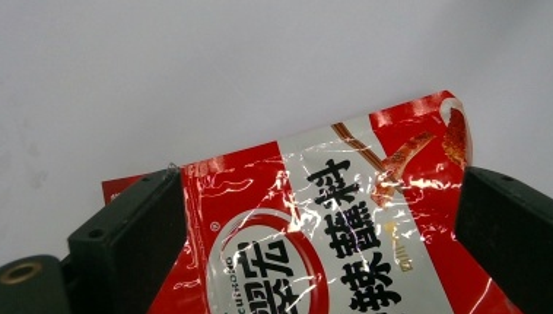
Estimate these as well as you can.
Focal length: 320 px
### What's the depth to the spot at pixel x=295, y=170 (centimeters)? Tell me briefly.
In camera coordinates, the spot at pixel x=295, y=170 has a depth of 18.9cm.

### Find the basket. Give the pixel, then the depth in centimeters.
I don't see the basket anywhere in the frame.

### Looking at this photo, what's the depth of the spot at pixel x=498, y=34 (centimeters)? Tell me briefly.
In camera coordinates, the spot at pixel x=498, y=34 has a depth of 22.2cm.

